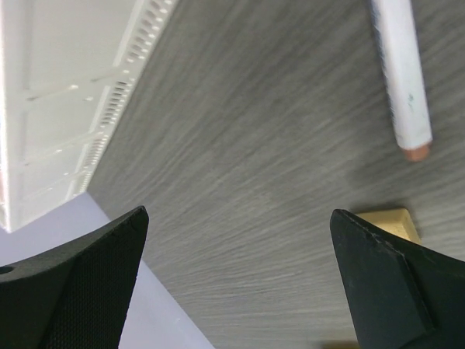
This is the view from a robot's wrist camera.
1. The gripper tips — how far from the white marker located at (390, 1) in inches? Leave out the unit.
4.1
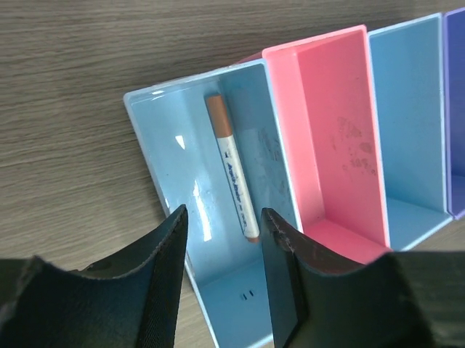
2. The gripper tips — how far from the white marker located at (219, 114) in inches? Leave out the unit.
3.3
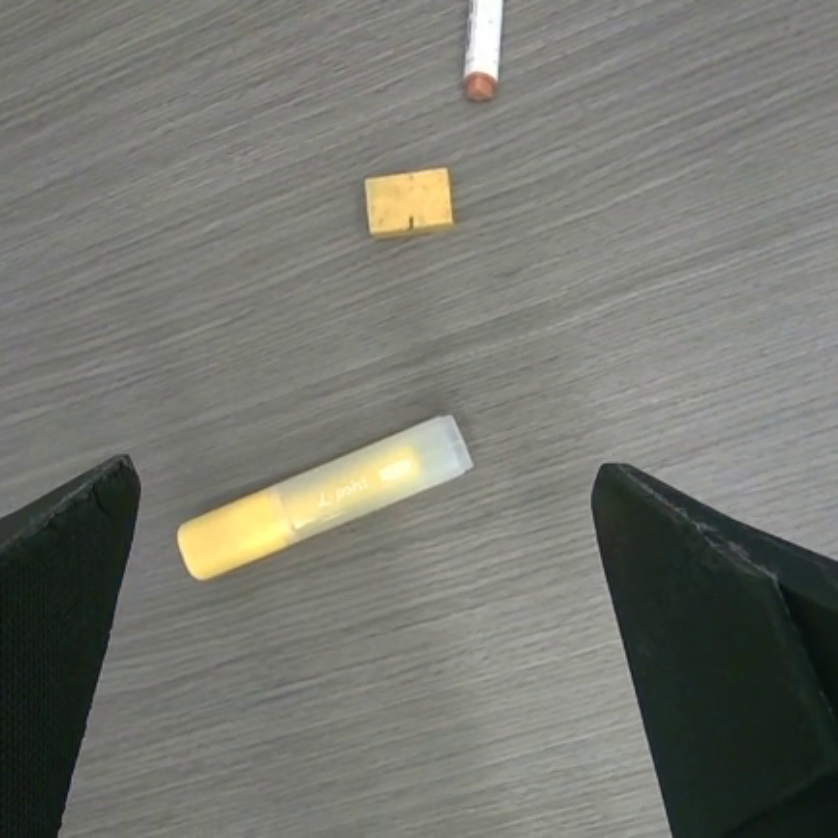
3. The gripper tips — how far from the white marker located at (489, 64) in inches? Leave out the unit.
7.9
